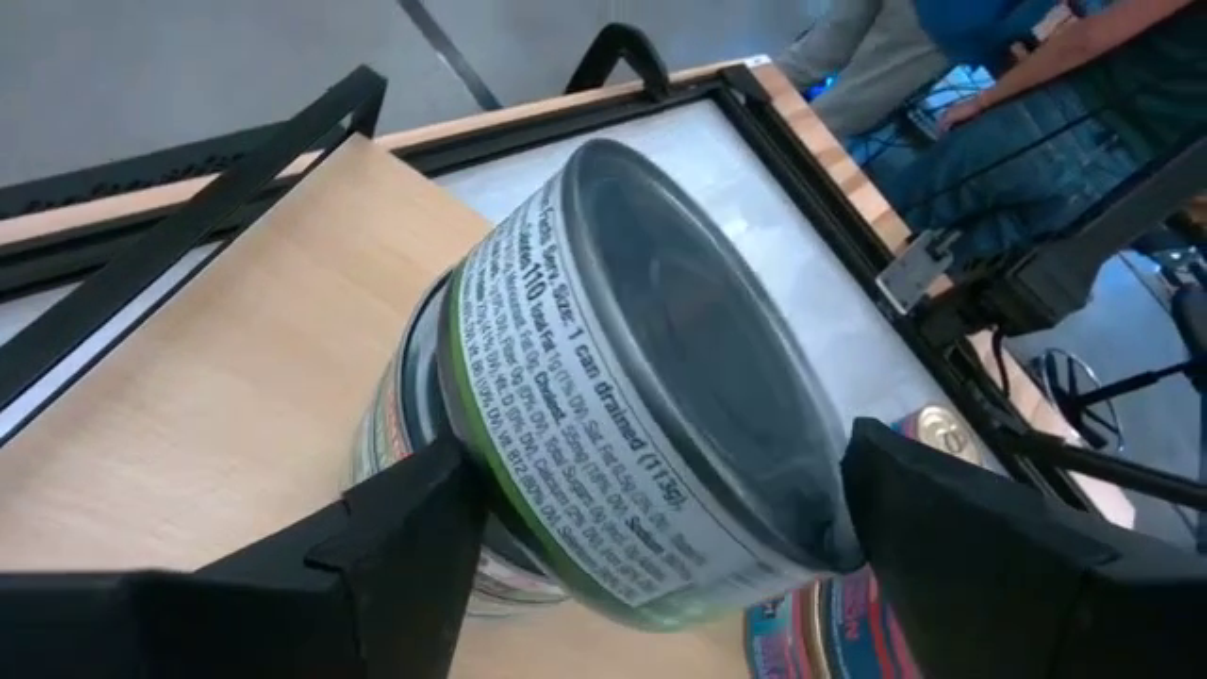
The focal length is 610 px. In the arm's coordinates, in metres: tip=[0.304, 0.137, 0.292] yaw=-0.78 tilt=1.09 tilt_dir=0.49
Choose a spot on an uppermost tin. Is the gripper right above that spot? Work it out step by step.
Uppermost tin: pixel (655, 400)
Where the gripper would land: (665, 452)
Offset right in the image ≈ -0.018 m
Offset up in the image ≈ -0.008 m (measured in the arm's xy plane; from this camera angle, the point appears above the landing spot)
Image right, in the arm's axes = (cos(yaw), sin(yaw)) = (cos(-0.78), sin(-0.78)) = (0.711, -0.703)
Image up, in the arm's axes = (-sin(yaw), cos(yaw)) = (0.703, 0.711)
Move = offset right · image right + offset up · image up = -0.018 · (0.711, -0.703) + (-0.008) · (0.703, 0.711) = (-0.018, 0.007) m
New position = tip + move = (0.304, 0.137) + (-0.018, 0.007) = (0.286, 0.144) m
Length of the move = √((-0.018)² + 0.007²) = 0.019 m
Lined up (within 0.02 m)? 0.019 < 0.02, so yes
